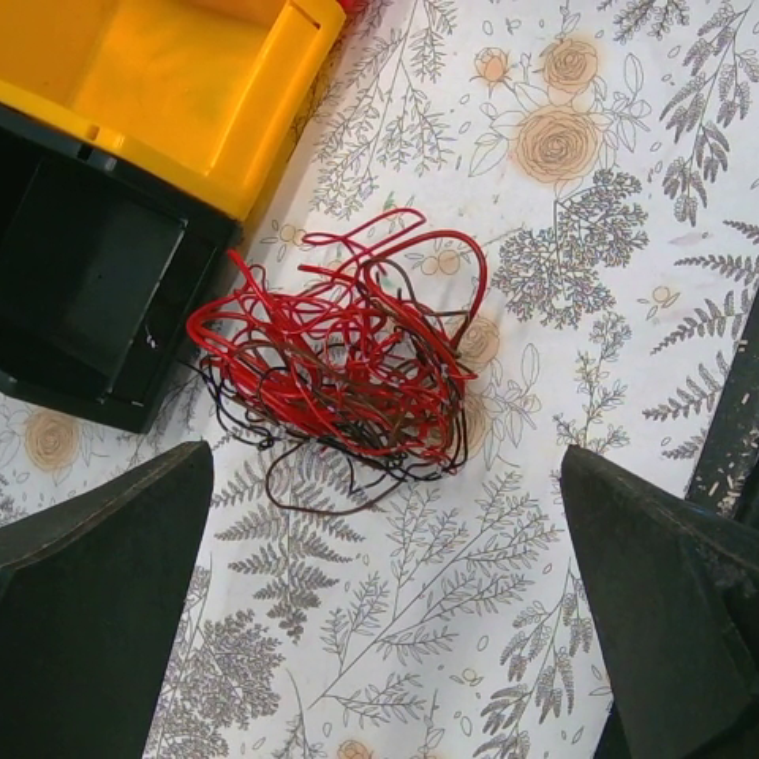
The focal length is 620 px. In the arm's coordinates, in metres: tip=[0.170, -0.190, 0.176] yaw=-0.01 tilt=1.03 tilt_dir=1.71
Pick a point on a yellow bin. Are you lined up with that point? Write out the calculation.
Yellow bin: pixel (188, 87)
Where the gripper would land if lowered vertically: (468, 463)
Gap right in the picture ≈ -0.161 m
Gap up in the picture ≈ 0.216 m
Picture right, in the arm's axes = (cos(yaw), sin(yaw)) = (cos(-0.01), sin(-0.01)) = (1.000, -0.010)
Picture up, in the arm's axes = (-sin(yaw), cos(yaw)) = (0.010, 1.000)
Move = gap right * picture right + gap up * picture up = -0.161 * (1.000, -0.010) + 0.216 * (0.010, 1.000) = (-0.159, 0.218) m
Goal = tip + move = (0.170, -0.190) + (-0.159, 0.218) = (0.011, 0.028) m
Distance to move = sqrt((-0.159)^2 + 0.218^2) = 0.270 m
Lined up (within 0.02 m)? 0.270 >= 0.02, so no
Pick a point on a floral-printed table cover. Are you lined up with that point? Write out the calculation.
Floral-printed table cover: pixel (614, 143)
Where the gripper would land if lowered vertically: (468, 463)
Gap right in the picture ≈ 0.072 m
Gap up in the picture ≈ 0.154 m
Picture right, in the arm's axes = (cos(yaw), sin(yaw)) = (cos(-0.01), sin(-0.01)) = (1.000, -0.010)
Picture up, in the arm's axes = (-sin(yaw), cos(yaw)) = (0.010, 1.000)
Move = gap right * picture right + gap up * picture up = 0.072 * (1.000, -0.010) + 0.154 * (0.010, 1.000) = (0.074, 0.153) m
Goal = tip + move = (0.170, -0.190) + (0.074, 0.153) = (0.244, -0.037) m
Distance to move = sqrt(0.074^2 + 0.153^2) = 0.170 m
Lined up (within 0.02 m)? 0.170 >= 0.02, so no
